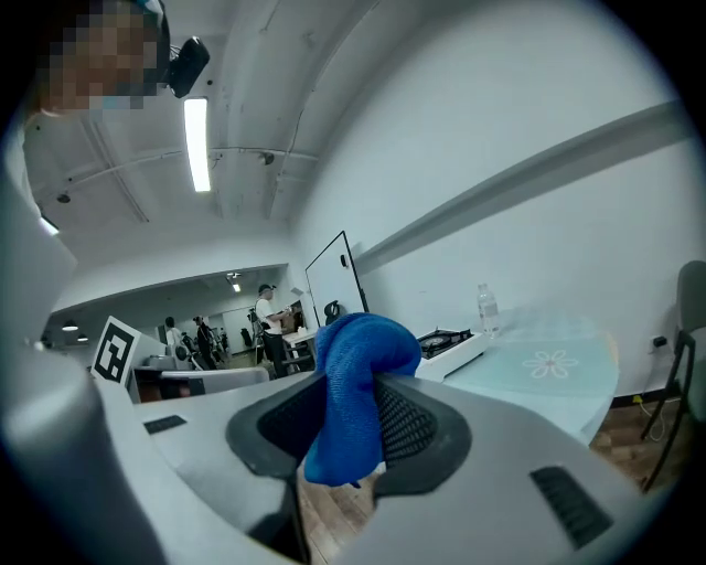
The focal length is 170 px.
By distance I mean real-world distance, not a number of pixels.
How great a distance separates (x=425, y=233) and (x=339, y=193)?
1088mm

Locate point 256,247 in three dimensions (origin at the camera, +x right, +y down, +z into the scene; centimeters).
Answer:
(-181.7, -76.2, 283.0)

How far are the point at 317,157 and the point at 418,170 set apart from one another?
5.480ft

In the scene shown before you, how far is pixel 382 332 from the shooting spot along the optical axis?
106 mm

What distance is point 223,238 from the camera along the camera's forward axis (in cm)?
250.4

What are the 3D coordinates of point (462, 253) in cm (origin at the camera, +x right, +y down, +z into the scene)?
(72.9, -23.1, 97.2)

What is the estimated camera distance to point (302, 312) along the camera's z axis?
339.9cm

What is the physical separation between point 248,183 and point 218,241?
1157 mm

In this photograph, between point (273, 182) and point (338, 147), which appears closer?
point (338, 147)

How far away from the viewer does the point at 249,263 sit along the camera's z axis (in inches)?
106.99

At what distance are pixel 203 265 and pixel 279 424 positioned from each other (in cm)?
336.0

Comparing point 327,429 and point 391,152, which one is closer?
point 327,429

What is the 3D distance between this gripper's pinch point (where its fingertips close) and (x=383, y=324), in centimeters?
3.9

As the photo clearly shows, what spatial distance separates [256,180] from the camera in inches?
83.63

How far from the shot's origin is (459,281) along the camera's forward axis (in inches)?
40.50

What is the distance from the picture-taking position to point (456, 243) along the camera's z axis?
99.6 centimetres

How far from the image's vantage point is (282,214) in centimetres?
310.8

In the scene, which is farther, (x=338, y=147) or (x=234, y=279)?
(x=234, y=279)

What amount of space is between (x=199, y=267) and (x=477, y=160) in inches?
143.31

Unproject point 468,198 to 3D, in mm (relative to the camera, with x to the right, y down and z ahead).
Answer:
(717, -560, 834)

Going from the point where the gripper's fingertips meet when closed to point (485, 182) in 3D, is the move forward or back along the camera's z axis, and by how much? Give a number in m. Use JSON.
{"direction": "forward", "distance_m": 0.556}

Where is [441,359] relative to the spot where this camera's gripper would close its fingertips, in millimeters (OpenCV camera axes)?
(271, 158, 330)

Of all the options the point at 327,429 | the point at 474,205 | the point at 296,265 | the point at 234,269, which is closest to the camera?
the point at 327,429

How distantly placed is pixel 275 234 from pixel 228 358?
381.2cm

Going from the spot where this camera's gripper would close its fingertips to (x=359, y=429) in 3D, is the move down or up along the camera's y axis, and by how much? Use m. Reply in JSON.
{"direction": "down", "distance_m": 0.033}

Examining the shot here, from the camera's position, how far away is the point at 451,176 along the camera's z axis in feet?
2.56

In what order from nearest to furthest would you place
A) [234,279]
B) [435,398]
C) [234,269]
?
[435,398], [234,269], [234,279]
